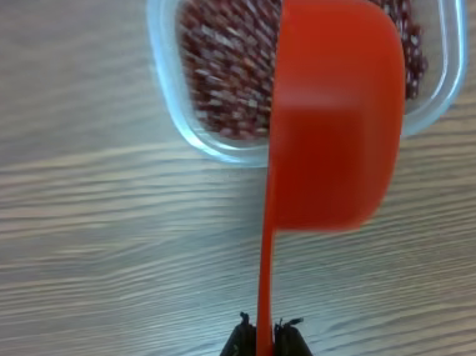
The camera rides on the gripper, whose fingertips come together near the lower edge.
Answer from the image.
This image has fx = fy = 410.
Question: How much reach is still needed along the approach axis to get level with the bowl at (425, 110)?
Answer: Around 146 mm to go.

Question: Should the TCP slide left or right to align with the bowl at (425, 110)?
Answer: Looks like right.

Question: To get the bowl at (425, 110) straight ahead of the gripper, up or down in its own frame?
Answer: It's up in the gripper's frame.

